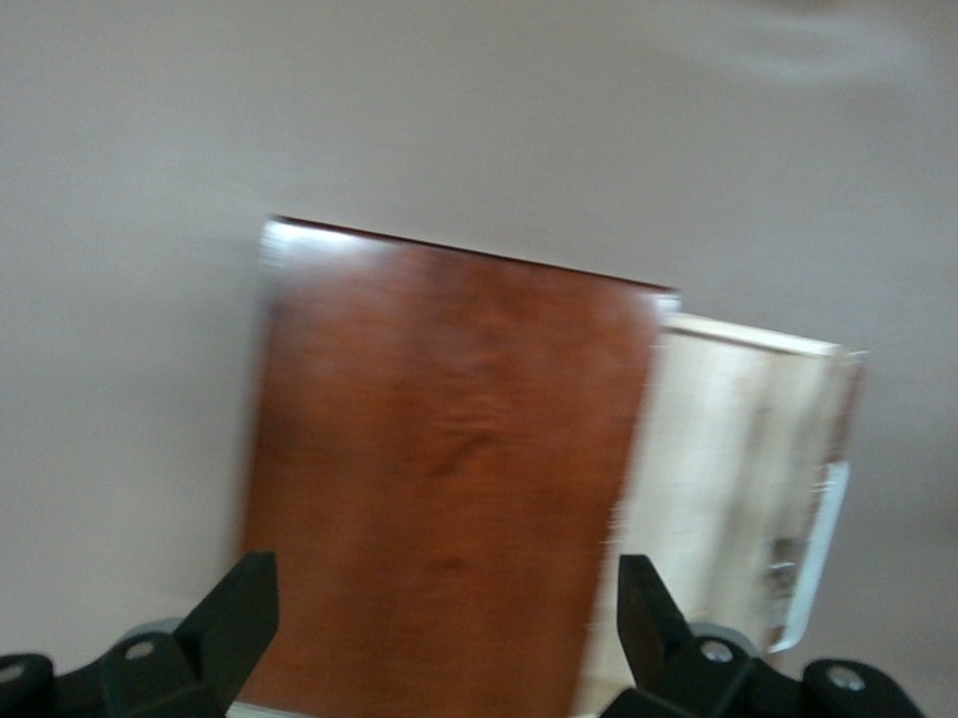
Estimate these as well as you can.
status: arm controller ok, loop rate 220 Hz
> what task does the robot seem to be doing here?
It's not clear from one frame, but the open gripper is facing a wooden piece, so it may be approaching or moving around it.
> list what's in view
A glossy reddish-brown wooden panel, a pale wooden piece behind it with a light strip on its edge, two black gripper fingers and a plain grey surface.
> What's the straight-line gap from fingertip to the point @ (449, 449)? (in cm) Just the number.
21.5
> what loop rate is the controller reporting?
It's reporting a loop rate of 220 Hz.
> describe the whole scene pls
The view is tilted and a bit blurred, with a glossy reddish-brown wood panel in the middle and a pale wooden part sticking out to its right. Behind them is a plain grey surface with a faint glare at the top right. Two black gripper fingers come in from the bottom corners.
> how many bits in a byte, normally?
8 bits
